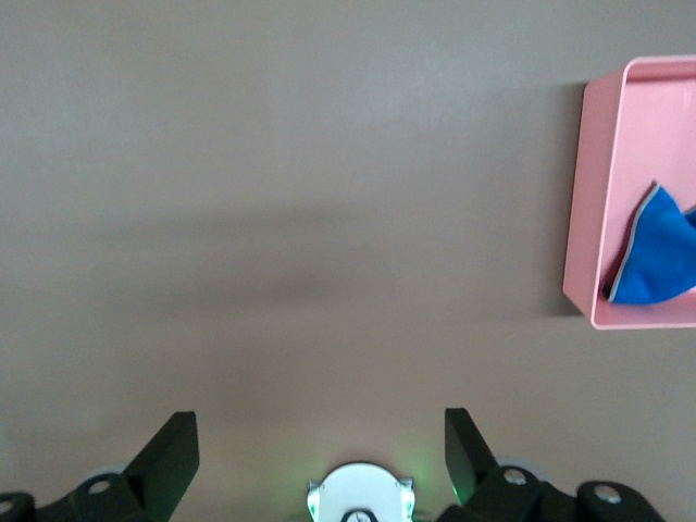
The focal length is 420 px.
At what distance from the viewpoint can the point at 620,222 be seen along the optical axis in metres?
0.603

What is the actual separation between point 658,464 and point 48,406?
1.054 metres

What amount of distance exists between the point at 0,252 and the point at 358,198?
0.555 m

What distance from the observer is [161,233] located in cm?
62.5

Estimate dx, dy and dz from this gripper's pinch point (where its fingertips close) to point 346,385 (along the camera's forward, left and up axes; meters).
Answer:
(0.526, -0.004, -0.142)

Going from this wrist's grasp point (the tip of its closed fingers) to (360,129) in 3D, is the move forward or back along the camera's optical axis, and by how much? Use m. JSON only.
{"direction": "forward", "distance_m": 0.414}

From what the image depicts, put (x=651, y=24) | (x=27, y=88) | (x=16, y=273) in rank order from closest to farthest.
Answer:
1. (x=651, y=24)
2. (x=27, y=88)
3. (x=16, y=273)

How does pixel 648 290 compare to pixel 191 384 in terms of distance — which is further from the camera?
pixel 191 384

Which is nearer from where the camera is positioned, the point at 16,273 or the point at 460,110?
the point at 460,110

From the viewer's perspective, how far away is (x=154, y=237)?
628mm

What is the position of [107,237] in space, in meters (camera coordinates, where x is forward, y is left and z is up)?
(0.629, 0.367, 0.038)

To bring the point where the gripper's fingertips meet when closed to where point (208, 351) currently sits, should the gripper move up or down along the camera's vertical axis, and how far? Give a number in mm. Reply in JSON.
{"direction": "down", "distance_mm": 84}

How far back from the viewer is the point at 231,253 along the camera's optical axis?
2.074ft

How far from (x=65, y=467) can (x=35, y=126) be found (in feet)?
1.930

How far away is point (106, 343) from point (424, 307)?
517mm

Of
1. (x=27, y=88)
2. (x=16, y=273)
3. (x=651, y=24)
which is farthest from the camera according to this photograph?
(x=16, y=273)

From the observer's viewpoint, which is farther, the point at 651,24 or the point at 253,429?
the point at 253,429

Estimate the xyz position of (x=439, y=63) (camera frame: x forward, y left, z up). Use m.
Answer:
(0.552, -0.118, 0.263)

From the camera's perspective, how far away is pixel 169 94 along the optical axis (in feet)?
1.871

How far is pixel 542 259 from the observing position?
2.045 ft

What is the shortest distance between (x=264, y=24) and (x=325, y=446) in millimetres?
657

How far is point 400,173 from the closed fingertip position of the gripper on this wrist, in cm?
47.5

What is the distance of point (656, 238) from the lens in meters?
0.566

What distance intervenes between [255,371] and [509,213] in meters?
0.466

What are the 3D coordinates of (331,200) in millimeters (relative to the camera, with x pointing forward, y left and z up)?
(606, 28, 89)

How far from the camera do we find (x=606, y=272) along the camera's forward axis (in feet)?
2.046

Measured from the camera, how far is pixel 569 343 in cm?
66.0
